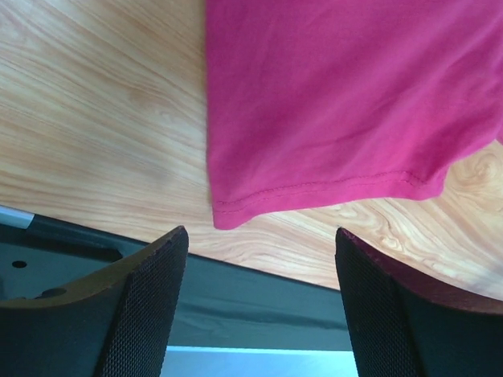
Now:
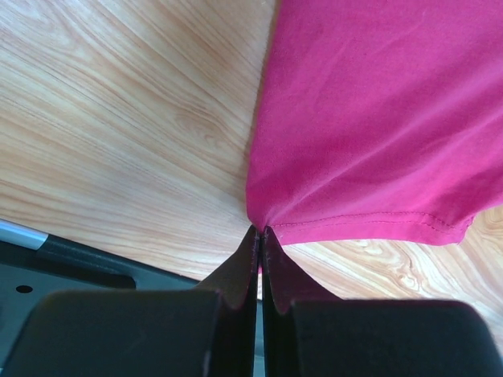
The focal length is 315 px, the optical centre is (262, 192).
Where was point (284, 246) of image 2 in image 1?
[262, 215]
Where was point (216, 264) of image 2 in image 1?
[195, 234]
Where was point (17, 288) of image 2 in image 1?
[13, 264]
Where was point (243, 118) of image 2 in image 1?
[192, 93]
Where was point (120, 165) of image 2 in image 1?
[88, 146]
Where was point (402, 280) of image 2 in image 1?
[383, 242]
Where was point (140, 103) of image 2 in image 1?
[94, 86]
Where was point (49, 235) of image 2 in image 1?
[35, 214]
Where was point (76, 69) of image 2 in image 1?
[29, 59]
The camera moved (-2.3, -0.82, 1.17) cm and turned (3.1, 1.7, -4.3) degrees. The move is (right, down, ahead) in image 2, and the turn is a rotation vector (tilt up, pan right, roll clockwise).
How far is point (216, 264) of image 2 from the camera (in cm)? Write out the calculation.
Match in image 1: (195, 234)
Lens distortion: small
With the camera's turn undone = (195, 234) rotated by (-3.1, -1.7, 4.3) degrees = (181, 246)
Disparity in x = 181 - 216 = -35 px
Pixels from centre = 181 - 262 = -81 px
Depth = (focal length * move right - pixels from centre * move ahead) / disparity = (315 * (-2.3) - (-81) * 1.17) / (-35) = (-724.5 - (-94.77)) / (-35) = -629.73 / (-35) = 18.0 cm
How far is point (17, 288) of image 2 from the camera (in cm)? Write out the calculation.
Match in image 1: (13, 264)
Lens distortion: small
With the camera's turn undone = (13, 264) rotated by (-3.1, -1.7, 4.3) degrees = (-11, 264)
Disparity in x = -11 - 17 = -28 px
Pixels from centre = -11 - 262 = -273 px
Depth = (focal length * move right - pixels from centre * move ahead) / disparity = (315 * (-2.3) - (-273) * 1.17) / (-28) = (-724.5 - (-319.41)) / (-28) = -405.09 / (-28) = 14.5 cm
